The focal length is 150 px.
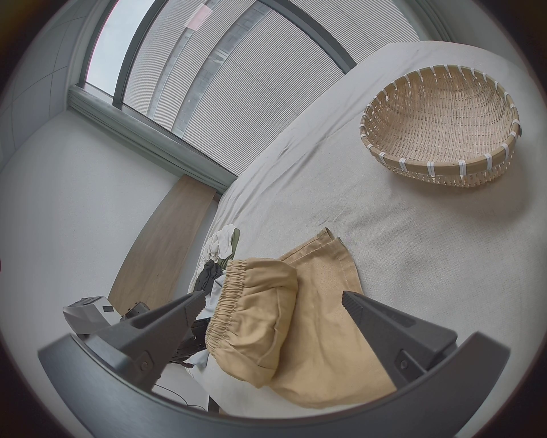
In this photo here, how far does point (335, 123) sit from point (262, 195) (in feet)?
1.286

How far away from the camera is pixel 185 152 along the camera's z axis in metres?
1.150

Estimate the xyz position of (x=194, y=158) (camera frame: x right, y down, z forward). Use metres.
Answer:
(-0.718, -0.560, 1.202)

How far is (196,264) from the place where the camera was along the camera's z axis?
1.031 m

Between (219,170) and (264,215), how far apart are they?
1060 millimetres

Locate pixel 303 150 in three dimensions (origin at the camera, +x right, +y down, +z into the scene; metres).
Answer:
(0.117, -0.261, 0.518)

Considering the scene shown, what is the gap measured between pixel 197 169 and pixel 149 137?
55.0 centimetres

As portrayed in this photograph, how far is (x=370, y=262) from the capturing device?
7.03 inches

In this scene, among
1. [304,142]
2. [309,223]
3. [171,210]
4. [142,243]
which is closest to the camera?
[309,223]

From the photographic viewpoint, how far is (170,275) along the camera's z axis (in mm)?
856

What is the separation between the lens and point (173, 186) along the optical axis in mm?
1223

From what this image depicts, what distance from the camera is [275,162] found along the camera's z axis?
0.707 m

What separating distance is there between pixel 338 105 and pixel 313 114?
206mm

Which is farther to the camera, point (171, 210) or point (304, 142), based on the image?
point (171, 210)

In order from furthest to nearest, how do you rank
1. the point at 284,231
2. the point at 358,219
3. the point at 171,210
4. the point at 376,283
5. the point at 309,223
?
1. the point at 171,210
2. the point at 284,231
3. the point at 309,223
4. the point at 358,219
5. the point at 376,283

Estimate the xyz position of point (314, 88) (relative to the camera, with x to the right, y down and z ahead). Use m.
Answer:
(0.307, -0.965, 0.844)

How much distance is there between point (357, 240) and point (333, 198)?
115mm

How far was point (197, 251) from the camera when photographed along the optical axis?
42.81 inches

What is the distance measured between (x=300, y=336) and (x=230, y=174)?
4.685 feet

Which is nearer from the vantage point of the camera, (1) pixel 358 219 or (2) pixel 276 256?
(1) pixel 358 219

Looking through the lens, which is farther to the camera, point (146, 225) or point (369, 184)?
point (146, 225)

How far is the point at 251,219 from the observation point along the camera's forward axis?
58.7 centimetres

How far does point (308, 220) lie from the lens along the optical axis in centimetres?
32.9
